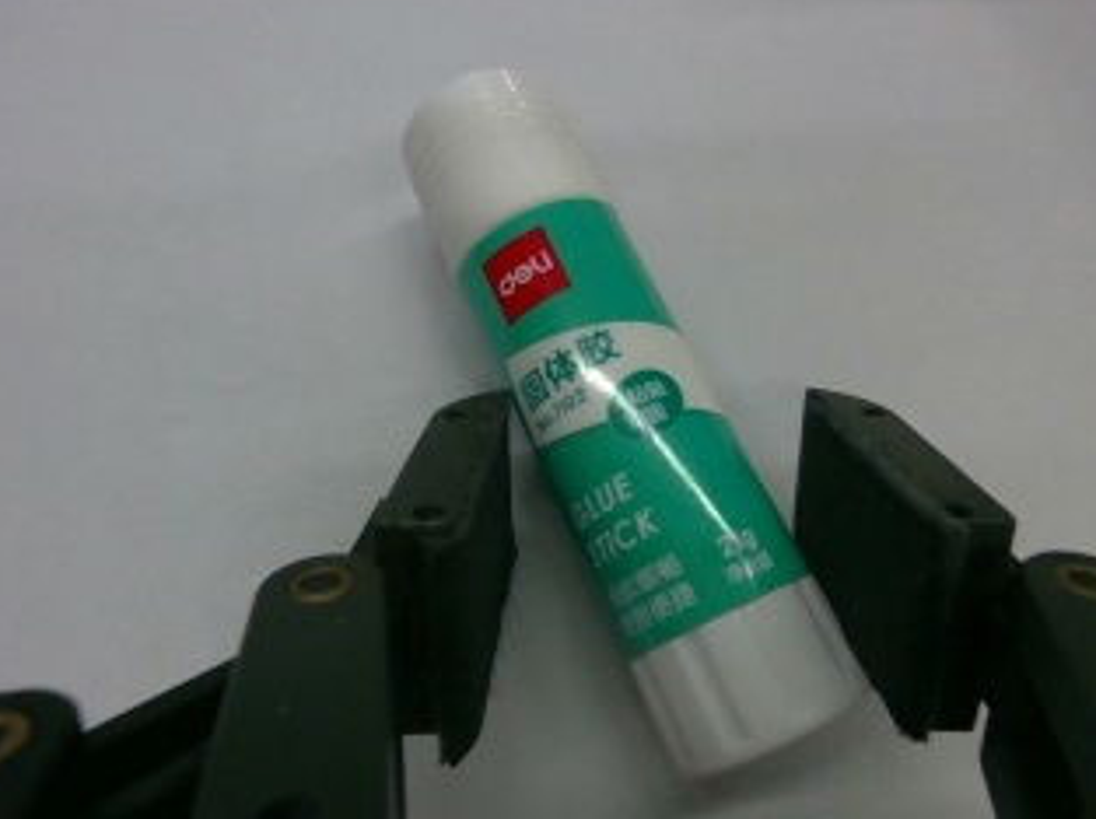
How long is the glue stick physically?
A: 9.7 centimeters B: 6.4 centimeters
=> A: 9.7 centimeters
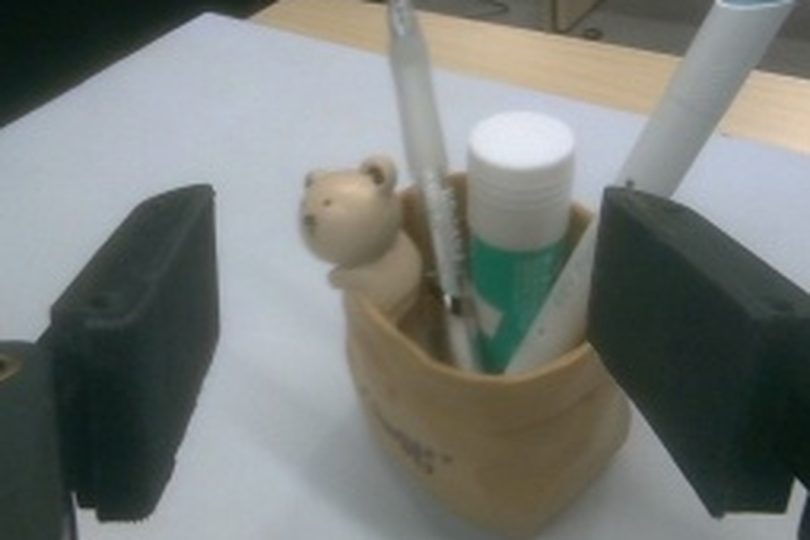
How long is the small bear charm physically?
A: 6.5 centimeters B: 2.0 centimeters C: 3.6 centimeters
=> C: 3.6 centimeters
